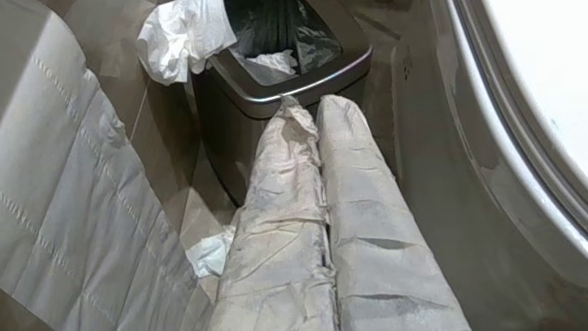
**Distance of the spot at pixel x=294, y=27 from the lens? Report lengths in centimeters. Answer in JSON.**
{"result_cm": 73.7}

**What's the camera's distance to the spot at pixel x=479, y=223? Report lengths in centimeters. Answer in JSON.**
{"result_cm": 52.4}

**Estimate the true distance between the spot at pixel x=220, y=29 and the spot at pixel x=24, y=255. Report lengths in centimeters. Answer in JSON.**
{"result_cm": 44.0}

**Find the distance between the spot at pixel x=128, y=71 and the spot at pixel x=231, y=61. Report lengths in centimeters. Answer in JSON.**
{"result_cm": 11.9}

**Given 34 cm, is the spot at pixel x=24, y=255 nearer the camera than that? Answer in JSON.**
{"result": true}

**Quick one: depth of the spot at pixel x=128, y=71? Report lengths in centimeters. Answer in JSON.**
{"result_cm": 54.7}

